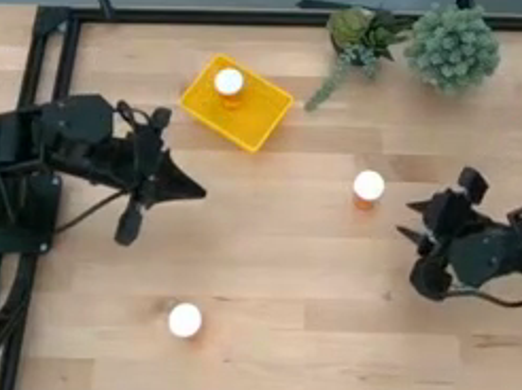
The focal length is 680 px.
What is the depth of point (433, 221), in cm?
87.5
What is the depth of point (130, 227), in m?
0.82
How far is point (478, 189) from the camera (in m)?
0.95
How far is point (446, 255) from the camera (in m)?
0.93
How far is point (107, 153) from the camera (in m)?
0.84
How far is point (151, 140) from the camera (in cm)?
81.4
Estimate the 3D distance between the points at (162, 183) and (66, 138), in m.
0.14
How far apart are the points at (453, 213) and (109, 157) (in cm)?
44.4
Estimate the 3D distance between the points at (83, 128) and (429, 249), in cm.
48.6
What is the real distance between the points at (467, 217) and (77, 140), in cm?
50.0
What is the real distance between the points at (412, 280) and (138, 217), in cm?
37.0
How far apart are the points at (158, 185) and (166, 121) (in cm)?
8.6
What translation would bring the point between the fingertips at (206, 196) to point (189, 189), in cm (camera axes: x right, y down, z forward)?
-2.0, -1.0, -1.8
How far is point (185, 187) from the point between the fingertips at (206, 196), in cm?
3.0
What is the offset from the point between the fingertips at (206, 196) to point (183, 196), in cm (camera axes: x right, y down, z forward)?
-2.8, -0.2, -2.1
